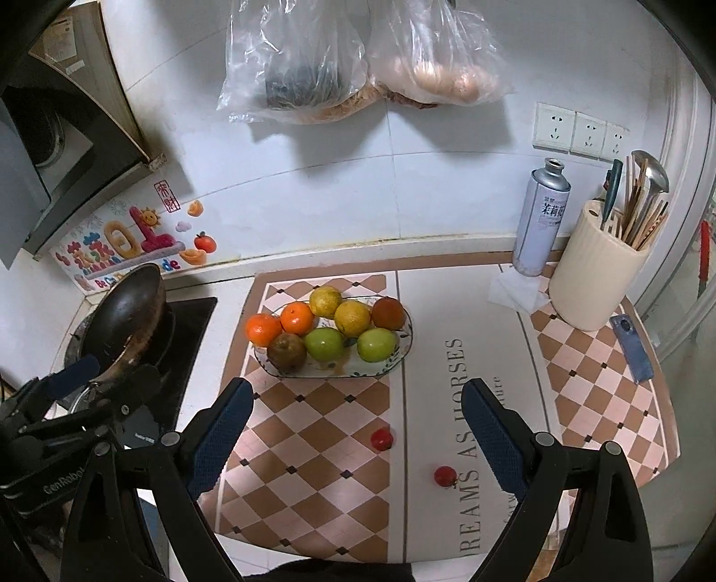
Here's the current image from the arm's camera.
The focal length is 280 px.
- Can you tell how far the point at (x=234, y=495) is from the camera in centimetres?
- It's about 32.9 cm away.
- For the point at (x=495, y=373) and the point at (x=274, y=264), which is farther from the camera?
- Farther: the point at (x=274, y=264)
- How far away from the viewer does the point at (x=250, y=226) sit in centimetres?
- Its depth is about 54.4 cm.
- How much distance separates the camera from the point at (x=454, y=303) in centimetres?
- It's 49.5 cm away.
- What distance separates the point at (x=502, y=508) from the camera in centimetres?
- Roughly 26.2 cm.
